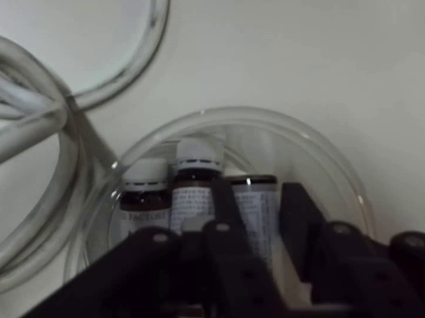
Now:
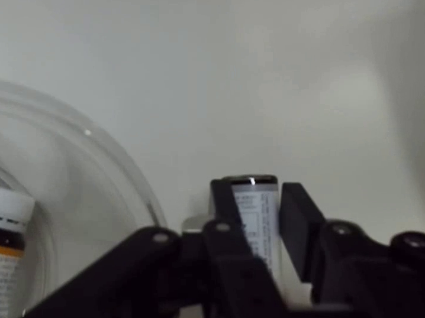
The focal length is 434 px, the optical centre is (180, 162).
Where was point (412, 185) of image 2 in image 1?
out of view
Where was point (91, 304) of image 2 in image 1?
on the gripper
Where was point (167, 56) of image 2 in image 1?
[318, 60]
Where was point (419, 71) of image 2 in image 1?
out of view
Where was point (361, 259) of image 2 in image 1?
on the gripper
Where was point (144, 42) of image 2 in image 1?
[298, 53]
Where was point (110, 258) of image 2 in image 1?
on the gripper
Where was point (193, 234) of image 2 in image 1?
on the gripper
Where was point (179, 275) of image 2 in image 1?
on the gripper
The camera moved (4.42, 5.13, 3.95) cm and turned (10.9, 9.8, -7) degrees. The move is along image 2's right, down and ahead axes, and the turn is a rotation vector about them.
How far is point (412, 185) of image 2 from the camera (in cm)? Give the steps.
In image 1: out of view, so can't triangulate
Depth by eye ≈ 29.8 cm
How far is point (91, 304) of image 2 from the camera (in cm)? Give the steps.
In image 1: it moves with the camera, so can't triangulate
Depth by eye ≈ 9.3 cm
